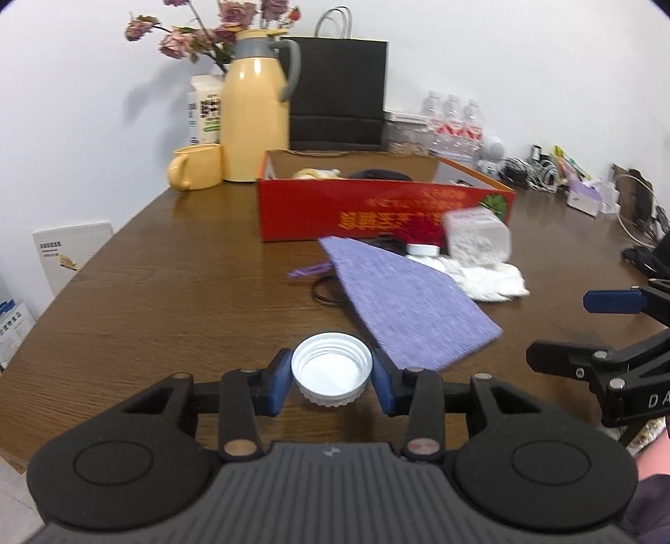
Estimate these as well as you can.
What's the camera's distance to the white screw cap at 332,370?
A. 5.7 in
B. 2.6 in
A. 5.7 in
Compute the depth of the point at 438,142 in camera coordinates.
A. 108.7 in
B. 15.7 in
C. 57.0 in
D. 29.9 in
D. 29.9 in
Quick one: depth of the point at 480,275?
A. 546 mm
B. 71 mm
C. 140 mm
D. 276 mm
D. 276 mm
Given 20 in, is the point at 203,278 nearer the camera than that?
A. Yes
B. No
A. Yes
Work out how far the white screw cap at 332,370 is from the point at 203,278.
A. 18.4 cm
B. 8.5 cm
A. 18.4 cm
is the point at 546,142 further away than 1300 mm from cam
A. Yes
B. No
B. No
